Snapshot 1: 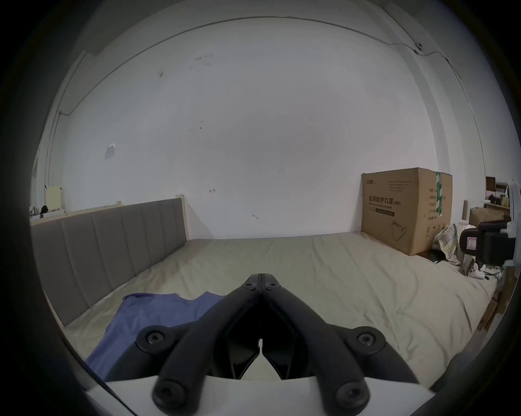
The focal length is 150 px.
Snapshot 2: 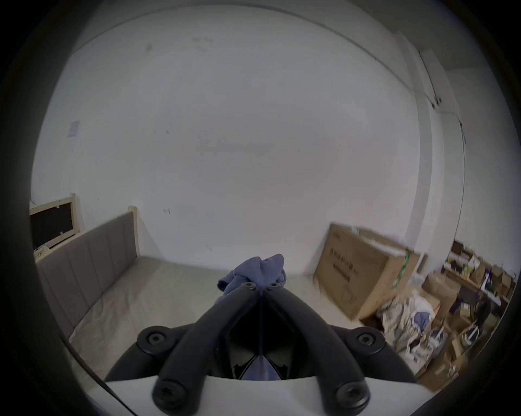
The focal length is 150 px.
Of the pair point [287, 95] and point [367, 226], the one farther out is point [367, 226].
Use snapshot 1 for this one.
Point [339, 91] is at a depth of 100.5 cm.
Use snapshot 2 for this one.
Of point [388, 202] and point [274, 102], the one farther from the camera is point [388, 202].
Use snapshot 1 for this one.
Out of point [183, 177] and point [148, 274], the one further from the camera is point [183, 177].
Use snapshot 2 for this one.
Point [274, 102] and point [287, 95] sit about 12.0 cm from each other.
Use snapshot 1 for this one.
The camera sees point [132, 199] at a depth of 120.1 cm.
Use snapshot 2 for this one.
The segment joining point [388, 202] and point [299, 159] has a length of 111.6 cm.
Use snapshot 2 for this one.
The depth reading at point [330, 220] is 116.3 cm.
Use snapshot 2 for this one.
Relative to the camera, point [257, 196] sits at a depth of 102.9 cm.
